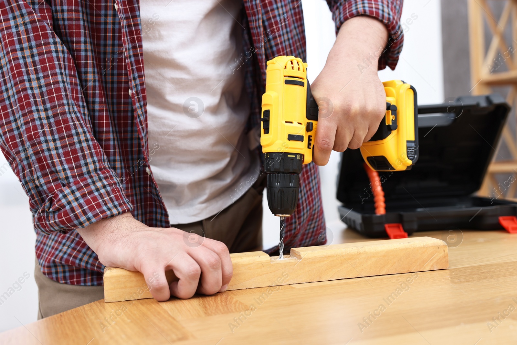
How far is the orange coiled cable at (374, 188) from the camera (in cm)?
103.1
